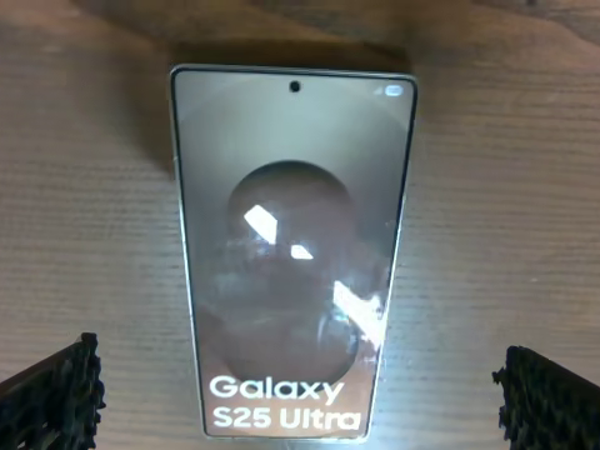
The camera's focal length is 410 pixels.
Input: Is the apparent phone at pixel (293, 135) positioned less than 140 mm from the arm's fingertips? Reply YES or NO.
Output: YES
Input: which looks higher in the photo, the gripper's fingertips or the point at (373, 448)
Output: the gripper's fingertips
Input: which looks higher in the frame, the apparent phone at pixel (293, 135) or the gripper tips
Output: the apparent phone at pixel (293, 135)
